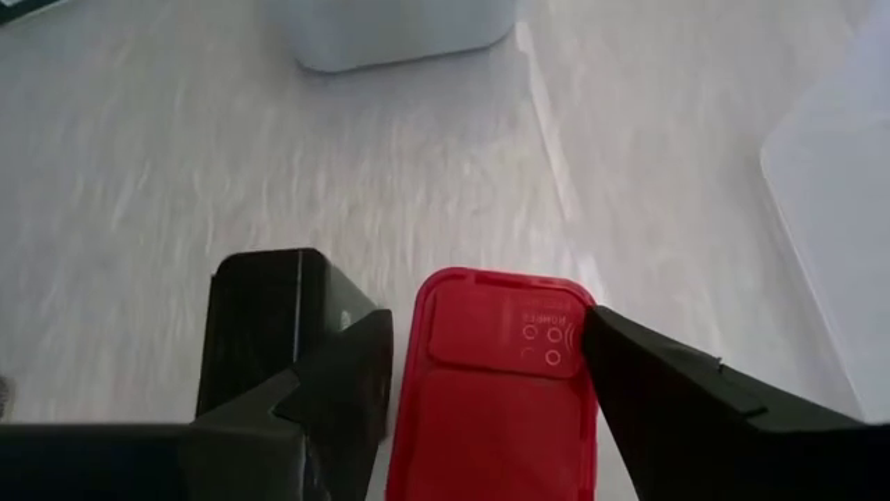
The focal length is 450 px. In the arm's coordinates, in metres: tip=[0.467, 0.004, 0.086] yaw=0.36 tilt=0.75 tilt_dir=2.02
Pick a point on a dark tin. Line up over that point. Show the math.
Dark tin: at (271, 327)
Where the gripper would land: (495, 332)
Gap right in the image ≈ -0.056 m
Gap up in the image ≈ 0.001 m
Image right, in the arm's axes = (cos(yaw), sin(yaw)) = (cos(0.36), sin(0.36)) = (0.936, 0.352)
Image up, in the arm's axes = (-sin(yaw), cos(yaw)) = (-0.352, 0.936)
Move = gap right × image right + gap up × image up = -0.056 × (0.936, 0.352) + 0.001 × (-0.352, 0.936) = (-0.053, -0.019) m
New position = tip + move = (0.467, 0.004) + (-0.053, -0.019) = (0.414, -0.015) m
Distance to move = √((-0.053)² + (-0.019)²) = 0.056 m
Lined up to begin with (within 0.02 m)? 0.056 ≥ 0.02, so no
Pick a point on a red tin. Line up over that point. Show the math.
Red tin: at (497, 390)
Where the gripper would land: (495, 332)
Gap right in the image ≈ 0.000 m
Gap up in the image ≈ -0.014 m
Image right, in the arm's axes = (cos(yaw), sin(yaw)) = (cos(0.36), sin(0.36)) = (0.936, 0.352)
Image up, in the arm's axes = (-sin(yaw), cos(yaw)) = (-0.352, 0.936)
Move = gap right × image right + gap up × image up = 0.000 × (0.936, 0.352) + (-0.014) × (-0.352, 0.936) = (0.005, -0.013) m
New position = tip + move = (0.467, 0.004) + (0.005, -0.013) = (0.472, -0.009) m
Distance to move = √(0.005² + (-0.013)²) = 0.014 m
Lined up to begin with (within 0.02 m)? 0.014 < 0.02, so yes
